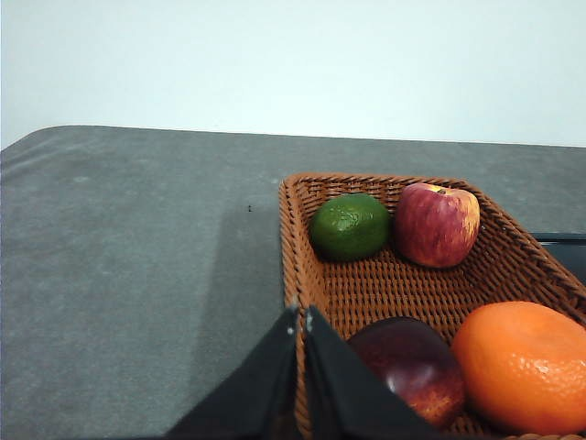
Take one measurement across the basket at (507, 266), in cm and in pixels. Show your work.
Real size ~ 19.9 cm
Opposite edges: (282, 254), (560, 264)
Size in pixels = sqrt((560 - 282)**2 + (264 - 254)**2) = 278 px
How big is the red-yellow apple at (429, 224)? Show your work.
Real size ~ 6.7 cm
Opposite edges: (395, 219), (477, 233)
Size in pixels = sqrt((477 - 395)**2 + (233 - 219)**2) = 83 px
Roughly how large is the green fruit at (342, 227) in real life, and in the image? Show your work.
Real size ~ 6.9 cm
Opposite edges: (309, 227), (388, 227)
Size in pixels = 388 - 309 = 79 px
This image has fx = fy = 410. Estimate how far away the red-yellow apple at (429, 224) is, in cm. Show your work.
Distance = focal length * real size / size in pixels = 410 * 6.7 / 83 = 33.1 cm
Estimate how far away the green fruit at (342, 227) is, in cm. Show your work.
Distance = focal length * real size / size in pixels = 410 * 6.9 / 79 = 35.8 cm
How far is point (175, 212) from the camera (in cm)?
45.9
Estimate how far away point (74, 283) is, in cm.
34.0
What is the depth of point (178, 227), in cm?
43.0
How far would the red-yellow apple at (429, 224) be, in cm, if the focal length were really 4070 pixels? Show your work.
Distance = focal length * real size / size in pixels = 4070 * 6.7 / 83 = 328.5 cm
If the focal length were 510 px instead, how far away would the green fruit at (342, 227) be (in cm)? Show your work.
Distance = focal length * real size / size in pixels = 510 * 6.9 / 79 = 44.5 cm
